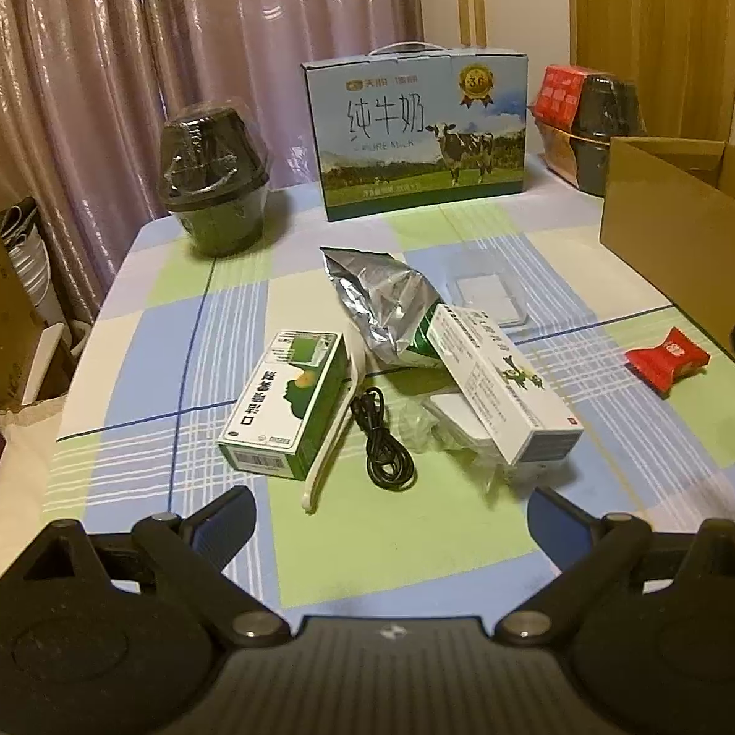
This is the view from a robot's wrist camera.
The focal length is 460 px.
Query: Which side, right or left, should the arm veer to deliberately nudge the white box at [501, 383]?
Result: right
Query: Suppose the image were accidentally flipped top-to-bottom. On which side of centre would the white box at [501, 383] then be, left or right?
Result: right
